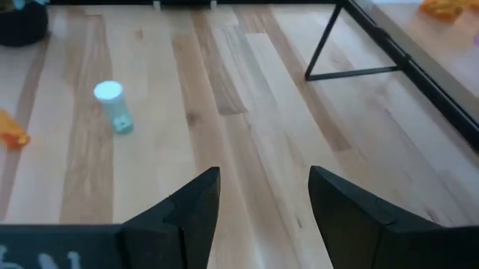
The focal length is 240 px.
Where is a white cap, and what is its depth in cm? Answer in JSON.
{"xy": [108, 89], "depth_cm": 24.4}
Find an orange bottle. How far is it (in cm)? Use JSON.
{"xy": [16, 138], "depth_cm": 25.2}
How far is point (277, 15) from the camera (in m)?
0.499
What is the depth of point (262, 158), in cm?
29.5
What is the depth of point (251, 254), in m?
0.231
